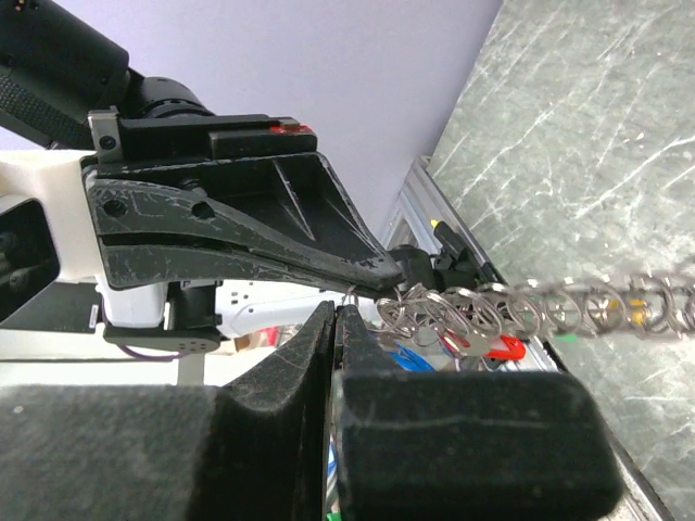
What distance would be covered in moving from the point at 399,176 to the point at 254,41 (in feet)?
1.072

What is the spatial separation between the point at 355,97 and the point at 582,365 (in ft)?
1.580

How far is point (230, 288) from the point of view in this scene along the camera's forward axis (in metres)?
0.509

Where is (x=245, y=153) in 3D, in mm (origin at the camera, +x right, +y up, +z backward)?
(-49, 47, -192)

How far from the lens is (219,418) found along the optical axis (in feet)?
0.109

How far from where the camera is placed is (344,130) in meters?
0.690

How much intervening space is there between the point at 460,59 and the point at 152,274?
0.616m

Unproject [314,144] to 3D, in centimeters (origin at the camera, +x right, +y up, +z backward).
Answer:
(-2.0, 5.5, -20.7)

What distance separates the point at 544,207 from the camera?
0.481 metres

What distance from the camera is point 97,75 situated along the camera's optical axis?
211 mm

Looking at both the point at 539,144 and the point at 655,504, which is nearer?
the point at 655,504

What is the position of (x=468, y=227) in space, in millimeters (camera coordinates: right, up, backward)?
(161, 43, -609)

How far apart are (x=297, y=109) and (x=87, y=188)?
1.740 feet

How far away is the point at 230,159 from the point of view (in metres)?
0.187

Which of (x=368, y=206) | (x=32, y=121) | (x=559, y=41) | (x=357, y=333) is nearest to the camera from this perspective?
(x=357, y=333)

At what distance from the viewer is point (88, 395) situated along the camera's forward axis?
1.31 inches

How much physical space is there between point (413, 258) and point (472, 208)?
0.507 ft

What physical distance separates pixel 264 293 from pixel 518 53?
43.9 cm

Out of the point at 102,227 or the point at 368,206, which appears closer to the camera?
the point at 102,227

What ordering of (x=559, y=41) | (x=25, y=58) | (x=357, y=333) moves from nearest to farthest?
(x=357, y=333)
(x=25, y=58)
(x=559, y=41)

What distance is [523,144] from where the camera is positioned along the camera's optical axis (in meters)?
0.520

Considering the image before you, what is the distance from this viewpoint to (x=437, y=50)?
25.07 inches

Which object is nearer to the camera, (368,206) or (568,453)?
(568,453)
